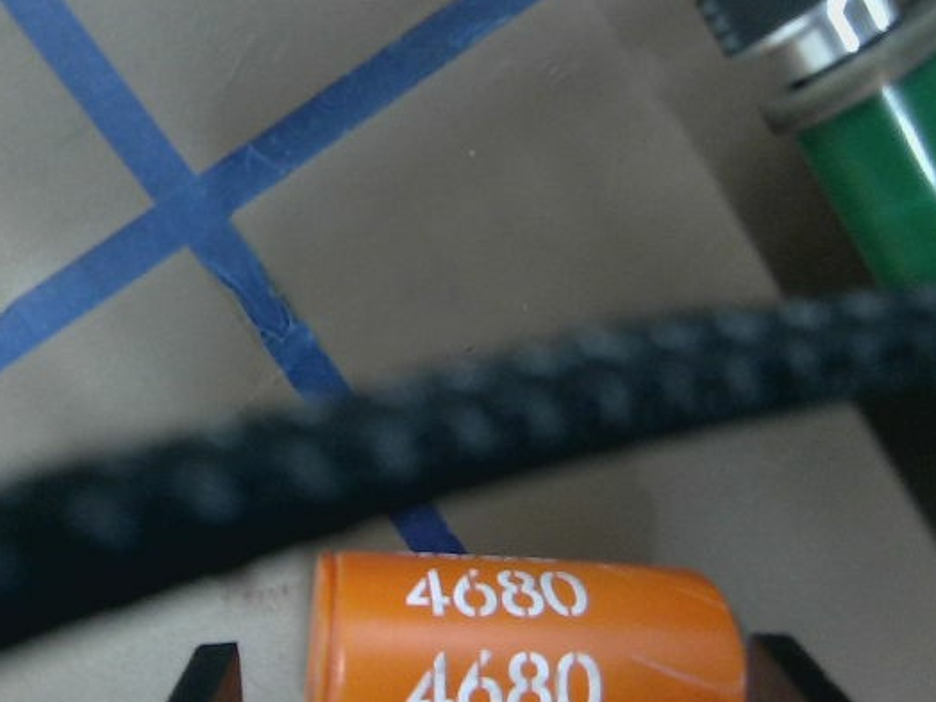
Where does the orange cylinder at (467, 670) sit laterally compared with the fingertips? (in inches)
0.2 to the left
